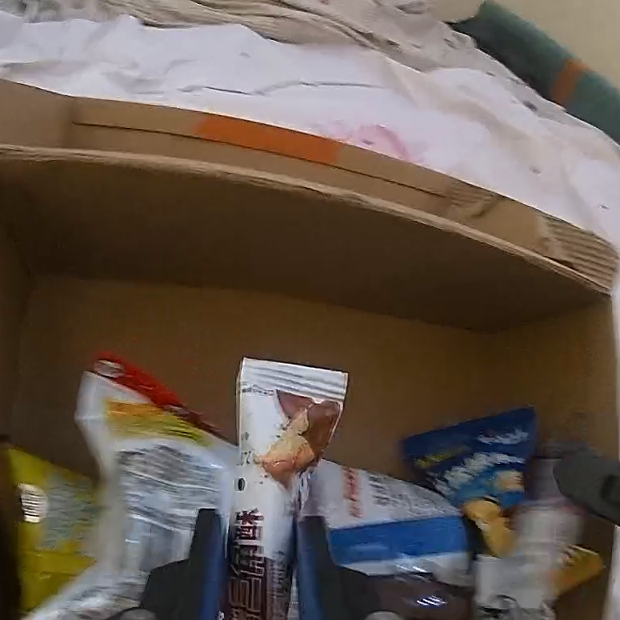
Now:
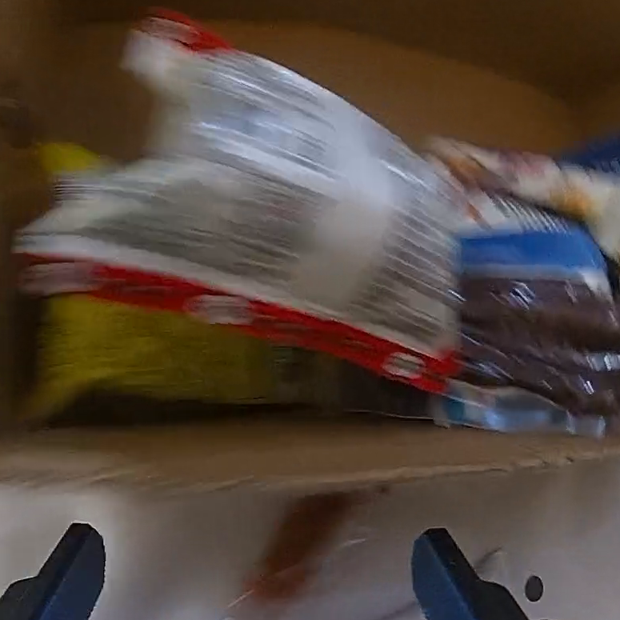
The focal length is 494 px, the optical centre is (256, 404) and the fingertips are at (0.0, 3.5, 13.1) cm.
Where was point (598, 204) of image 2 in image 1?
[470, 488]
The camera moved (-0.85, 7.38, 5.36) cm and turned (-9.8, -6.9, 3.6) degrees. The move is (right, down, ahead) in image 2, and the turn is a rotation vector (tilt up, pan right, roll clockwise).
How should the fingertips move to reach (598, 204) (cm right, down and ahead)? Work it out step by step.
Match in image 1: (470, 488)
Lens distortion: too large to triangulate
Depth by eye ≈ 14.5 cm
Right of the camera ≈ 13.2 cm
Down from the camera ≈ -7.7 cm
From the fingertips = (right, down, depth) − fingertips = (13.2, -7.7, 14.5) − (0.0, 3.5, 13.1) = (13.2, -11.2, 1.4) cm
If I closed now, would that point be between the fingertips? no
